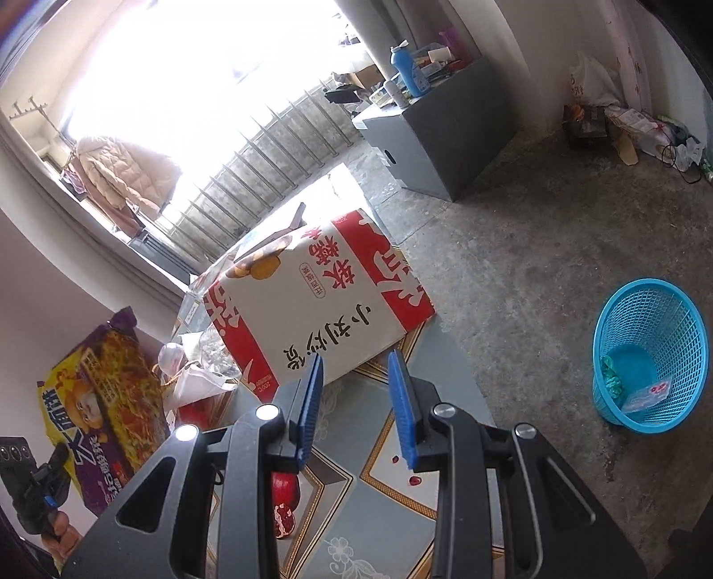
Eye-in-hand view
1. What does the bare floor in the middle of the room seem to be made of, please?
The floor seems to be made of concrete.
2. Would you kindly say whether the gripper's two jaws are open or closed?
They are open.
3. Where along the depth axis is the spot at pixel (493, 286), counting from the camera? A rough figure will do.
I'd estimate 68 centimetres.
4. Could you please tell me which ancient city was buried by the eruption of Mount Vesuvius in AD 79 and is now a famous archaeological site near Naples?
The city was Pompeii, although nearby Herculaneum was buried as well.
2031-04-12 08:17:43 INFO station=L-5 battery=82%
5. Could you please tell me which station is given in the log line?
Station L-5
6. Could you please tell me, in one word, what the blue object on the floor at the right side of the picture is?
Basket
